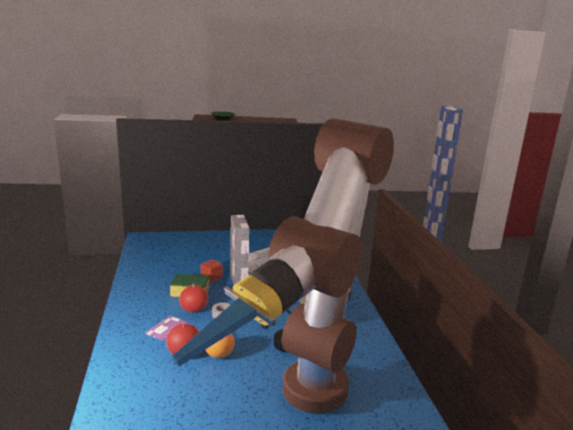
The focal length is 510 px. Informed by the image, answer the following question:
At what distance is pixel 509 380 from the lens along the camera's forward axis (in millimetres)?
1079

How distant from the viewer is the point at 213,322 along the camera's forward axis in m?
0.695

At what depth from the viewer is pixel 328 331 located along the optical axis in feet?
3.095

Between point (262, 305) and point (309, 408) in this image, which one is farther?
point (309, 408)

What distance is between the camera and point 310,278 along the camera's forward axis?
74.5 cm

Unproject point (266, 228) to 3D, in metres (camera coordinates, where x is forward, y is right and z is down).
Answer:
(1.827, -0.071, 0.049)

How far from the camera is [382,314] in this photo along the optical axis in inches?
72.77

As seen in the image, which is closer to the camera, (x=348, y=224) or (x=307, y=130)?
(x=348, y=224)

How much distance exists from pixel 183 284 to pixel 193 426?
0.470 metres

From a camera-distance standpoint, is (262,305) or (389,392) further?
(389,392)

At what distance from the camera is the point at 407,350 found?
1.626m

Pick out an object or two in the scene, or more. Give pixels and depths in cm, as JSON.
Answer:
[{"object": "sponge", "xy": [188, 281], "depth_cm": 137.5}, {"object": "cube", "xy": [212, 270], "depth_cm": 144.4}, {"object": "card", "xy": [164, 328], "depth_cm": 123.7}, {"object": "box", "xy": [239, 248], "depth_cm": 137.7}]

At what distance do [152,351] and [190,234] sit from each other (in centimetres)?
65.1

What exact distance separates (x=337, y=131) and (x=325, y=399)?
50.3 cm

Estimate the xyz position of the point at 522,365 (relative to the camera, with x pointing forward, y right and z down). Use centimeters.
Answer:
(103.4, 48.8, 31.1)

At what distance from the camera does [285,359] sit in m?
1.139

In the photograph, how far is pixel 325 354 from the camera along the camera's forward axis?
3.069 feet

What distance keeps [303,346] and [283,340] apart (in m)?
0.047
